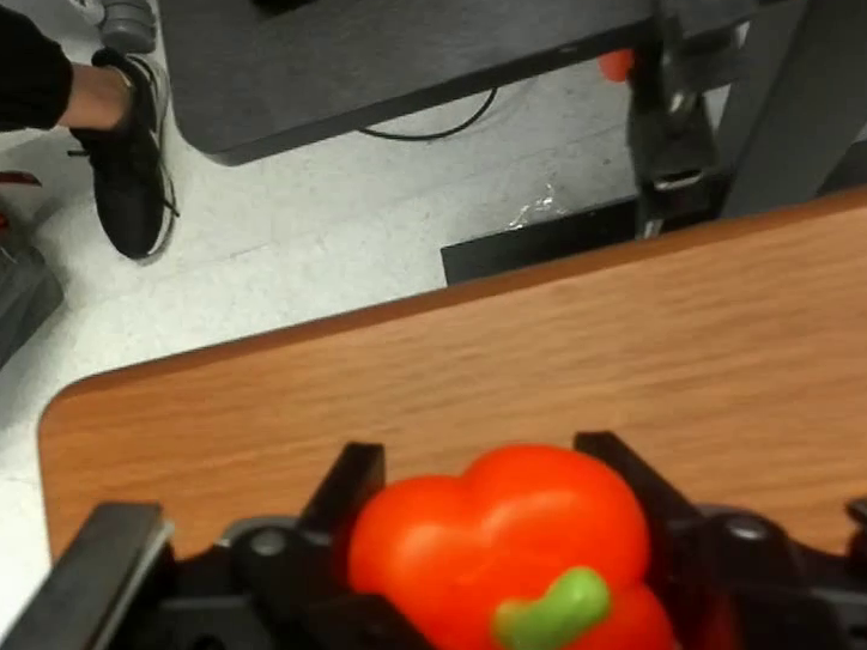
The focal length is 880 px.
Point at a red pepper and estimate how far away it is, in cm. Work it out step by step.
Pixel: (508, 539)
Edge pixels: (349, 561), (648, 561)
Size in the image = 648 − 349 = 299 px
Physical size ≈ 4.5 cm
Distance from the camera = focal length × physical size / size in the image = 880 × 4.5 / 299 = 13.2 cm
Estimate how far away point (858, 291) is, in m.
0.198
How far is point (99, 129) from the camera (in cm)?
101.5
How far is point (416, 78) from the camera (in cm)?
28.0
